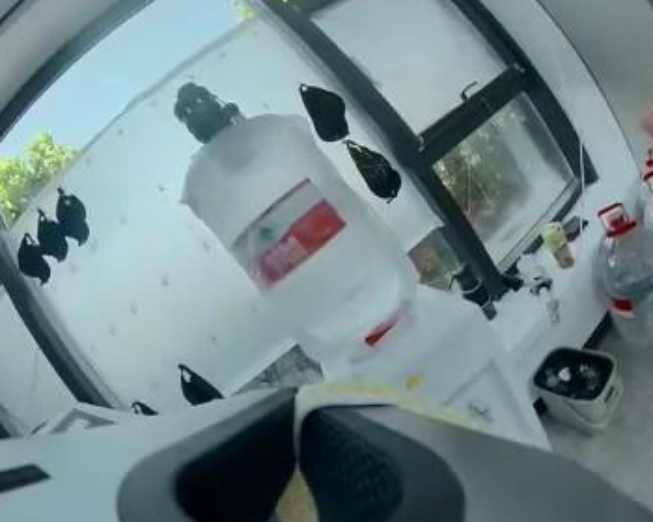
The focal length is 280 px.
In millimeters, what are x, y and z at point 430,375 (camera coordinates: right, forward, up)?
(165, 416, -181)

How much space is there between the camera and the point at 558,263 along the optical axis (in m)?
0.913

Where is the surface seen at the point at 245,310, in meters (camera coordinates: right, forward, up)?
(-0.318, 1.061, -0.196)

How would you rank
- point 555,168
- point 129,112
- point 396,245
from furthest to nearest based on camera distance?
point 555,168, point 129,112, point 396,245

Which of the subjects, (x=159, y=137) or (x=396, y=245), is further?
(x=159, y=137)

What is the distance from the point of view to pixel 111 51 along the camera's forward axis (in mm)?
896

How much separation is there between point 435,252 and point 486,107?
0.684 m

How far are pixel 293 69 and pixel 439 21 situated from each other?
0.746m

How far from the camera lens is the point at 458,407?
43.4 centimetres

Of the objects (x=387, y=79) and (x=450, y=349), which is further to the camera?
(x=387, y=79)

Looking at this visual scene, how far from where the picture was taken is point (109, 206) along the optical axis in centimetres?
95.5

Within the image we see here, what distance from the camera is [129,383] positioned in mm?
1013

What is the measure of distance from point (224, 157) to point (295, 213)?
14.8 cm

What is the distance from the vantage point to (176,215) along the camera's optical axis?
99.9 cm

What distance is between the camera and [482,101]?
1.040m

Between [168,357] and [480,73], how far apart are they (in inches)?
73.34

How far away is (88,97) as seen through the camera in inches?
35.46

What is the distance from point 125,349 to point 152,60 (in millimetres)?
1286

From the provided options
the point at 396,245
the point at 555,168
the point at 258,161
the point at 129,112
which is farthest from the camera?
the point at 555,168

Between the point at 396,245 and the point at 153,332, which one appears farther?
the point at 153,332

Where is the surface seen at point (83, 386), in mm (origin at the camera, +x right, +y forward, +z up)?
(-1021, 883, -549)

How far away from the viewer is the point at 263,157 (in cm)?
40.9

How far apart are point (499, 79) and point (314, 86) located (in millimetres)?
858
